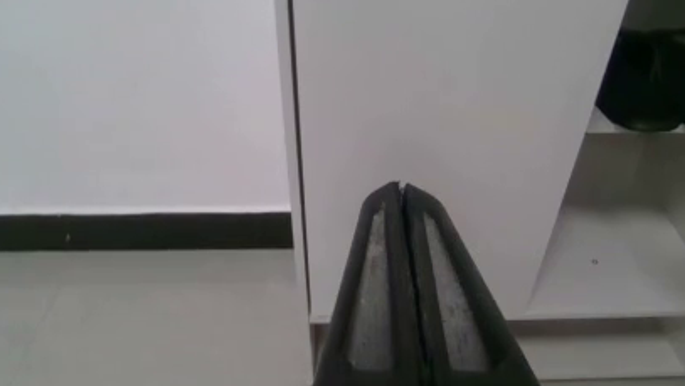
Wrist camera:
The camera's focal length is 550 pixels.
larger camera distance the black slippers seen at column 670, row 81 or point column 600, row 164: point column 600, row 164
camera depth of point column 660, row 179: 0.818 m
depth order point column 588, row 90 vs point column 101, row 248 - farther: point column 101, row 248
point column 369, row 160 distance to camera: 0.514 m
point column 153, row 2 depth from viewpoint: 0.714 m
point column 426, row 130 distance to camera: 0.497 m
